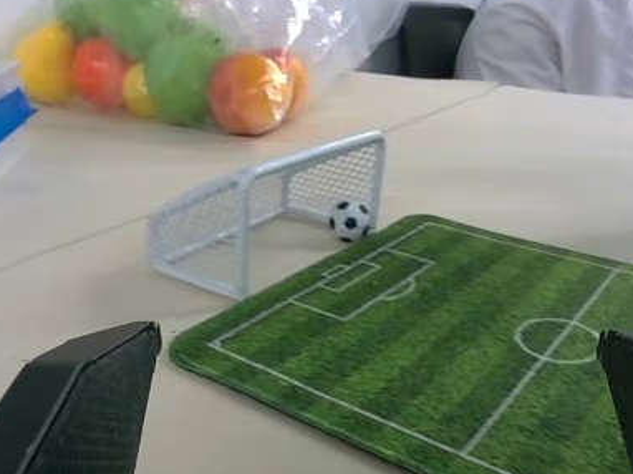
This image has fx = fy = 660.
[request] Can you estimate how wide the soccer ball actually is?
[1] 10 mm [2] 2 mm [3] 5 mm [4] 21 mm
[reply] [4] 21 mm
[request] Depth of the soccer ball from the viewer?
[1] 202 mm [2] 331 mm [3] 124 mm
[reply] [2] 331 mm
